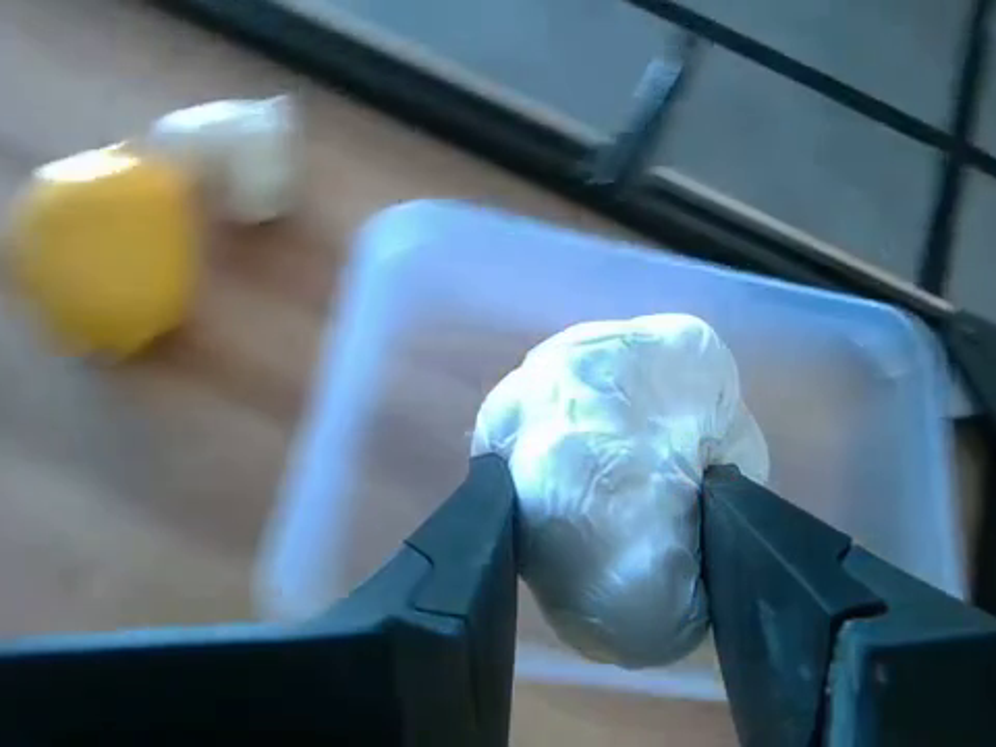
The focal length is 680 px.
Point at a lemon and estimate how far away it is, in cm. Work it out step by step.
Pixel: (102, 225)
Edge pixels: (103, 150), (103, 353)
Size in the image = 353 - 150 = 203 px
True size: about 6.6 cm
Distance = focal length * true size / size in the image = 680 * 6.6 / 203 = 22.1 cm
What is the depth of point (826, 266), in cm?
29.0
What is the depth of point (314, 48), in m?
0.285
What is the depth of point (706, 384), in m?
0.110
